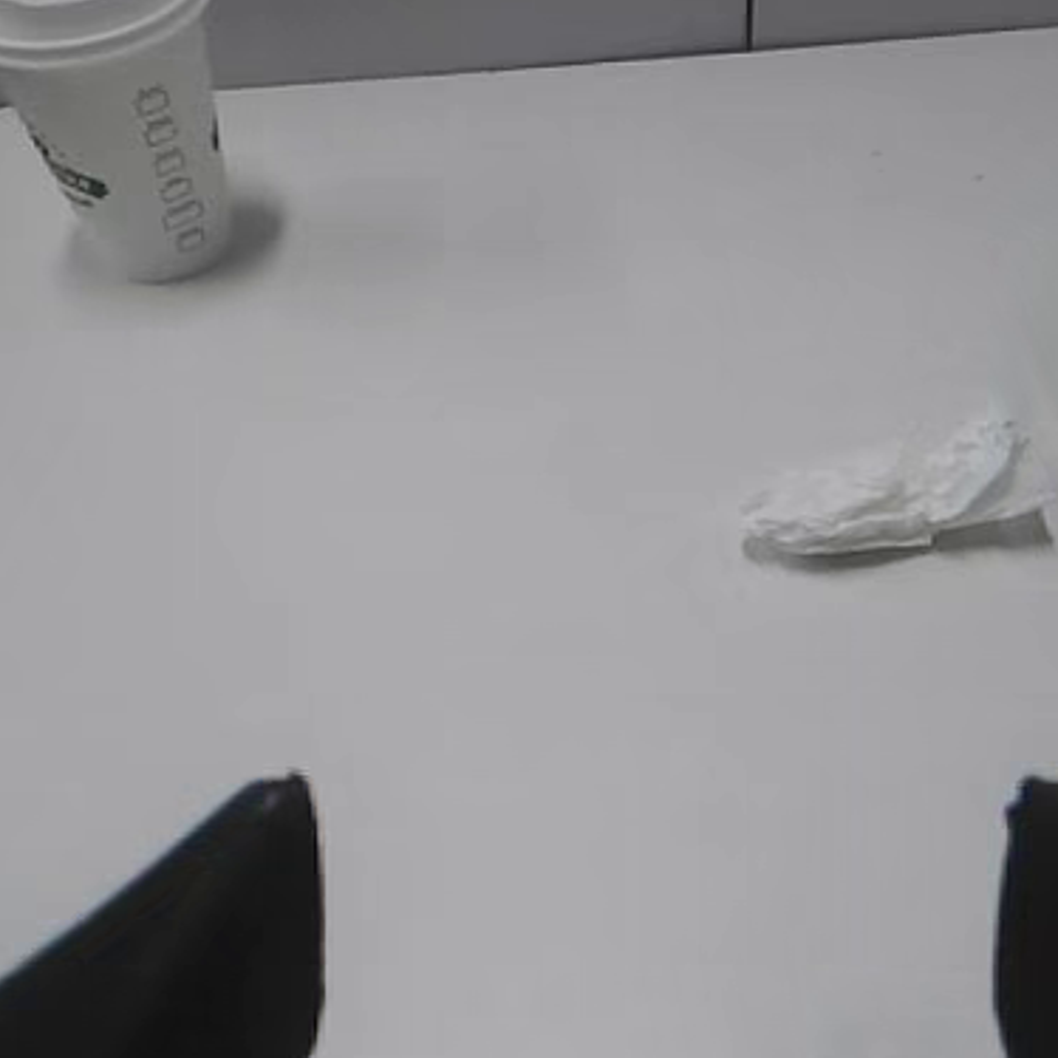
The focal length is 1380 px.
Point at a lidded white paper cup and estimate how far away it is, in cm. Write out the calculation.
Pixel: (103, 103)
Edge pixels: (40, 148), (204, 42)
Span in the image = √((204 - 40)² + (148 - 42)²) = 195 px
Physical span ≈ 7.4 cm
Distance from the camera = focal length · physical span / span in the image = 1380 · 7.4 / 195 = 52.4 cm
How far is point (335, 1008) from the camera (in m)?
0.36
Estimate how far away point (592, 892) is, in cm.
38.5
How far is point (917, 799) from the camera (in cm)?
40.3
